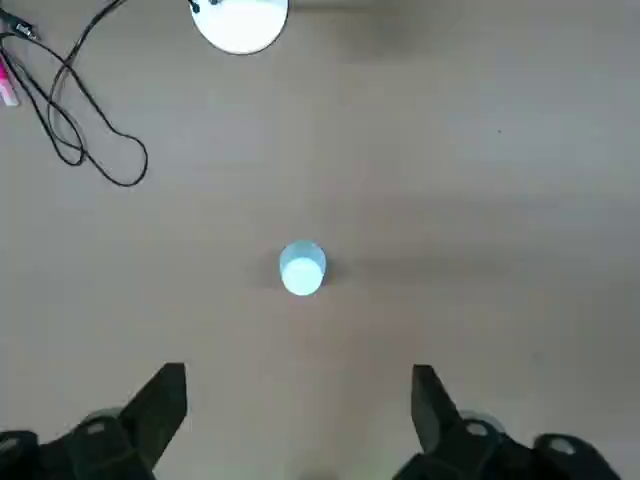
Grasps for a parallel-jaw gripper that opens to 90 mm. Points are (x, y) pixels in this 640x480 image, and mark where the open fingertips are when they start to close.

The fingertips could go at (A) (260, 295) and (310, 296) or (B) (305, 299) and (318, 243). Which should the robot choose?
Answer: B

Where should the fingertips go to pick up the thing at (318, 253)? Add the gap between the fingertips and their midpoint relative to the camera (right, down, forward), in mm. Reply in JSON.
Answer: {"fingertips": [[274, 271], [328, 258]], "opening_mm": 85, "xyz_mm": [-30, 29, 583]}

